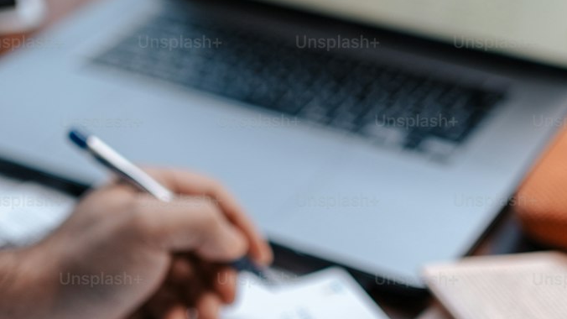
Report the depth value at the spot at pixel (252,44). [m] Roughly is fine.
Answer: Approximately 0.85 m
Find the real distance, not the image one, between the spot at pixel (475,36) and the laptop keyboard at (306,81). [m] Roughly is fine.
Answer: Approximately 0.11 m
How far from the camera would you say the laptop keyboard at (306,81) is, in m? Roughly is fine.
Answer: Approximately 0.81 m
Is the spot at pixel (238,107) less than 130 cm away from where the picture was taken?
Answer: Yes
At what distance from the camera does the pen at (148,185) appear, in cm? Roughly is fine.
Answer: Approximately 67 cm
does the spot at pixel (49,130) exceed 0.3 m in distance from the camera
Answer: Yes
